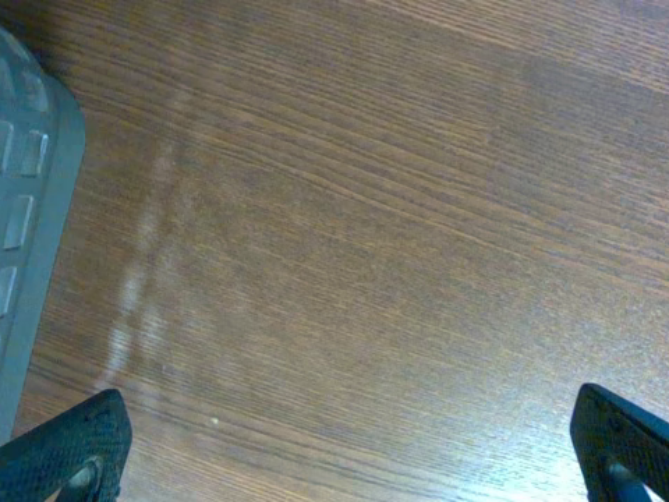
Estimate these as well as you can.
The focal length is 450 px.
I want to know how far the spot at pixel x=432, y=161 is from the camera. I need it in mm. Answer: About 248 mm from the camera.
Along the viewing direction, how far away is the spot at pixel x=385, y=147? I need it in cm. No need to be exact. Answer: Depth: 25 cm.
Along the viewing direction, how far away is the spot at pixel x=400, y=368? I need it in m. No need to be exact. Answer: It's 0.26 m away.
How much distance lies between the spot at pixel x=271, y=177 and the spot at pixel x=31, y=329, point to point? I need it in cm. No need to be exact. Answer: That's roughly 17 cm.
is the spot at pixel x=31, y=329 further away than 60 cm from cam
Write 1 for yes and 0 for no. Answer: 0
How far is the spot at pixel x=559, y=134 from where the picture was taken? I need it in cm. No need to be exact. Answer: 24 cm, roughly.
